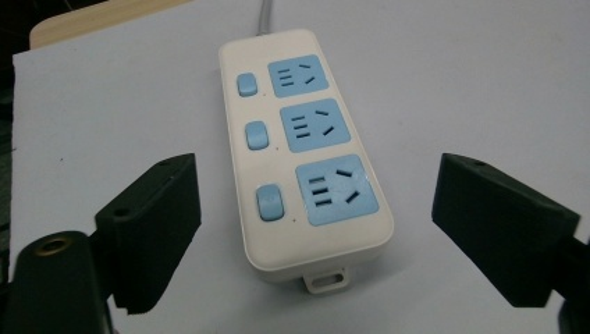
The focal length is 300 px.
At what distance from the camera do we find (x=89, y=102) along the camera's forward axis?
232 millimetres

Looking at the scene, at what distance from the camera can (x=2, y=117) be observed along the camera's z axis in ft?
3.675

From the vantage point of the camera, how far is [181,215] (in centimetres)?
8.8

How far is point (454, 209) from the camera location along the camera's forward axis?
0.092 meters

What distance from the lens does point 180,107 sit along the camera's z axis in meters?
0.223

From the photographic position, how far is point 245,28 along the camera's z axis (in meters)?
0.267

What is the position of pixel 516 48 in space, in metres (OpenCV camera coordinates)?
(0.172, -0.093, 0.233)

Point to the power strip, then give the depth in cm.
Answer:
(302,149), 16.1 cm

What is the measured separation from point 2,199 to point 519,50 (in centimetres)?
133.6

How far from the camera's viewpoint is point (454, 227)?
9.3 centimetres

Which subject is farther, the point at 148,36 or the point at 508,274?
the point at 148,36

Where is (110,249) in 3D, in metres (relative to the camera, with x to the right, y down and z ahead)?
(-0.042, 0.019, 0.068)

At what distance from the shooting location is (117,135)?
213 mm

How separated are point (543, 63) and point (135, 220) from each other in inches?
11.19

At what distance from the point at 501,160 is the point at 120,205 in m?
0.202

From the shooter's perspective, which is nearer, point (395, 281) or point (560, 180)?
point (395, 281)

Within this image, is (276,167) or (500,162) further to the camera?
(500,162)

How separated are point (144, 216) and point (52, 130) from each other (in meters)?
0.212
